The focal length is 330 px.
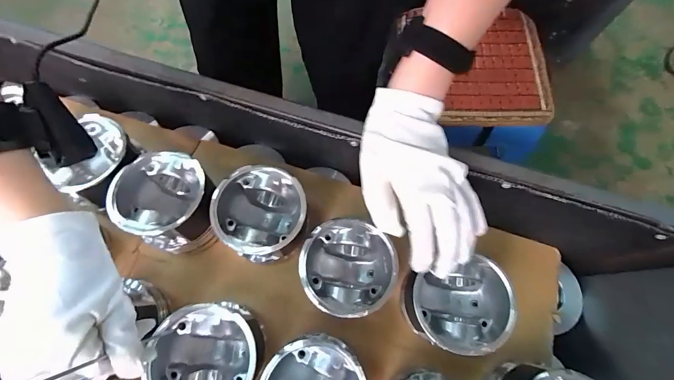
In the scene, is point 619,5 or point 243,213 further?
point 619,5

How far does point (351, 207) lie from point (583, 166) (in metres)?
1.16

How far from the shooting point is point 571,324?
448mm

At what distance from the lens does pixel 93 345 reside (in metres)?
0.24

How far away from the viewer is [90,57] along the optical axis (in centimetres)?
39.2

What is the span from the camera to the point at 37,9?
1.37 meters

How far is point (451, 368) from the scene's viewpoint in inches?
16.92

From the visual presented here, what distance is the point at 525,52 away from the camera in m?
0.66

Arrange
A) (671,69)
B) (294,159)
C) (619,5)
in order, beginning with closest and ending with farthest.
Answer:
(294,159) → (619,5) → (671,69)

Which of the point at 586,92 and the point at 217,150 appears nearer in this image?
the point at 217,150

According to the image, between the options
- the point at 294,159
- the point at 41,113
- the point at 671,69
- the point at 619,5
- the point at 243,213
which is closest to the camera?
the point at 41,113

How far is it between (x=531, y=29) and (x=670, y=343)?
1.911 feet

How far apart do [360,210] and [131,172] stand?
313 mm

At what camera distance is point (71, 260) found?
244mm

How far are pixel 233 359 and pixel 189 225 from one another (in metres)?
0.17

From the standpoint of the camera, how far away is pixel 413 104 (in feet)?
0.98

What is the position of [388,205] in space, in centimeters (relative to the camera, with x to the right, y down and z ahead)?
(4.6, 1.4, 29.6)

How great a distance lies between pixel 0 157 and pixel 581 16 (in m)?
1.17

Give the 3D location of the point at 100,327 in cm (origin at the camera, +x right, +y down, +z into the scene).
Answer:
(-17.6, 10.2, 24.4)

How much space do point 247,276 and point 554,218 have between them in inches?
17.01

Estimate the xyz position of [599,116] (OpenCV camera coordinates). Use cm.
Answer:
(96.8, -27.1, 121.7)

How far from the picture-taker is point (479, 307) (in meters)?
0.41

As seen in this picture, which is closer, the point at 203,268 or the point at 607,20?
the point at 203,268
